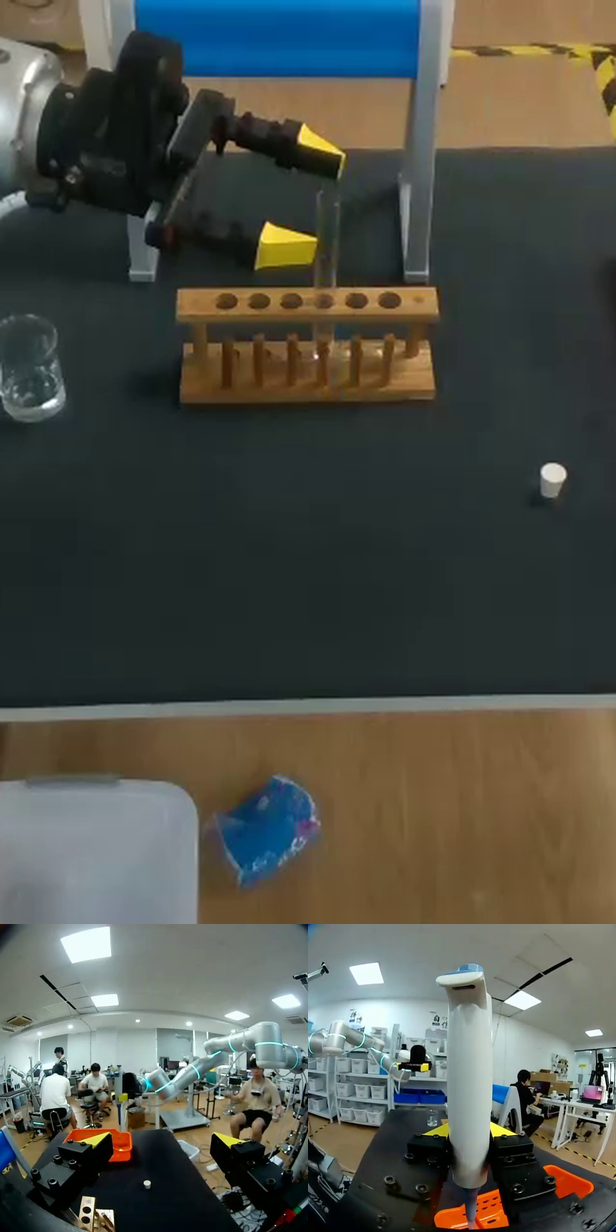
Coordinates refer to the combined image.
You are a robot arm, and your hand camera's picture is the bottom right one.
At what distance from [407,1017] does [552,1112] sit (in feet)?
13.471

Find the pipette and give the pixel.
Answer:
[468, 1071]

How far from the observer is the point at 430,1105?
2112 mm

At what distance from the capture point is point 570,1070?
4.225 meters

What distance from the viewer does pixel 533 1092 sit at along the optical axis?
2.259m

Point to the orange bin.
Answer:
(565,1181)

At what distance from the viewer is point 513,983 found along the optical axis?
1756mm

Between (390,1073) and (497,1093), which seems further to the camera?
(390,1073)

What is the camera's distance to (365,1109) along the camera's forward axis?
6.101 feet

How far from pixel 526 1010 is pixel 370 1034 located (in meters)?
3.306

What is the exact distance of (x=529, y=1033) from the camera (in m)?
3.422

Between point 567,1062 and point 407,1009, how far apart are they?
18.292 feet

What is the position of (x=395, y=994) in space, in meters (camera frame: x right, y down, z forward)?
(-1.429, -1.728, 2.193)

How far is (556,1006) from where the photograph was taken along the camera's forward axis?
83.14 inches

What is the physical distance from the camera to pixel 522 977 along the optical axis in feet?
5.006

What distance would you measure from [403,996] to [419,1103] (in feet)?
7.399

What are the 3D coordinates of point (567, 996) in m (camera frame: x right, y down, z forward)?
(1.973, -1.539, 1.621)

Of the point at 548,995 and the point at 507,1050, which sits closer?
the point at 548,995

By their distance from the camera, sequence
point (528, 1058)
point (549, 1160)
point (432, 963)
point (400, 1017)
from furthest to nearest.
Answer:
point (528, 1058) → point (400, 1017) → point (432, 963) → point (549, 1160)
